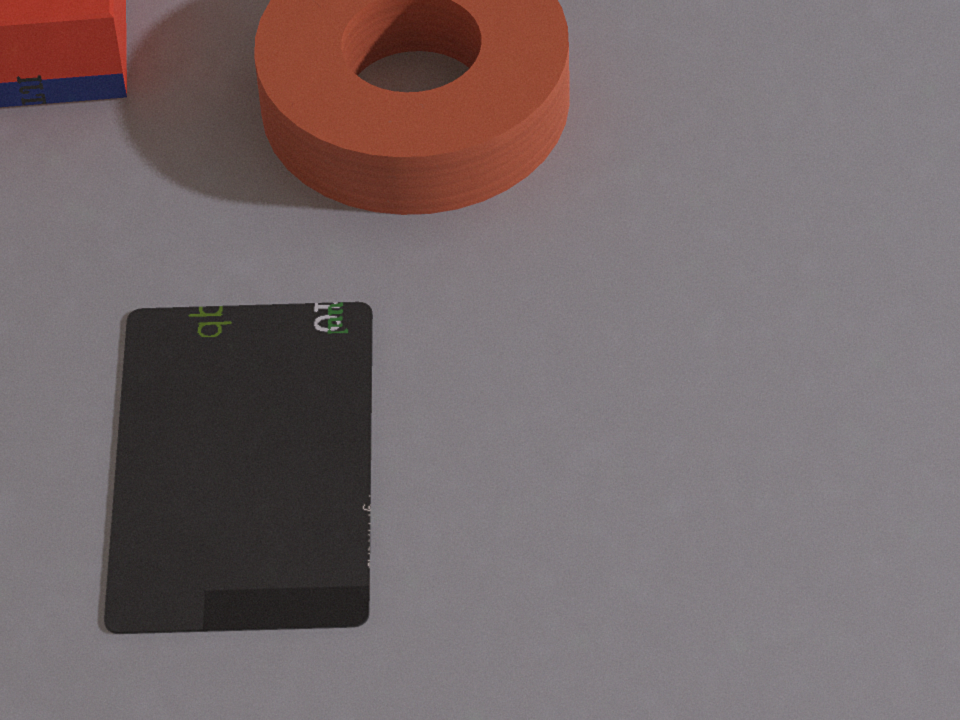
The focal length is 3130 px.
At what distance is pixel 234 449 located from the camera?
0.66 metres

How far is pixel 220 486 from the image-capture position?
25.86 inches

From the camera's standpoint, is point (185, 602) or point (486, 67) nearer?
point (185, 602)

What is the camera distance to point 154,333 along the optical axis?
26.92 inches

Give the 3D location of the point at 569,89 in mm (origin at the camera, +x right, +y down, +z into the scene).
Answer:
(21, -63, 728)

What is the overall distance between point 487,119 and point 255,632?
0.13 metres

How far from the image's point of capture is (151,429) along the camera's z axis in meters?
0.67

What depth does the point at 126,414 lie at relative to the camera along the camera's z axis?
2.197ft

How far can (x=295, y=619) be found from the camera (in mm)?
635

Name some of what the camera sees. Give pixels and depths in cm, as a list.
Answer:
- card [243, 470]: 65.9 cm

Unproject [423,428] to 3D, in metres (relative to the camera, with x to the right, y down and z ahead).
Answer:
(-0.012, 0.015, 0.666)

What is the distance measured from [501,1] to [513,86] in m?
0.03

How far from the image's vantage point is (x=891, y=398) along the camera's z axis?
667 millimetres

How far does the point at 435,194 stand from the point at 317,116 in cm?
3.2

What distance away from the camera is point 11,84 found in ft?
2.37

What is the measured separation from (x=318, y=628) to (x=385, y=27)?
16.3 cm

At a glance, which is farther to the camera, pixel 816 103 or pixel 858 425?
pixel 816 103
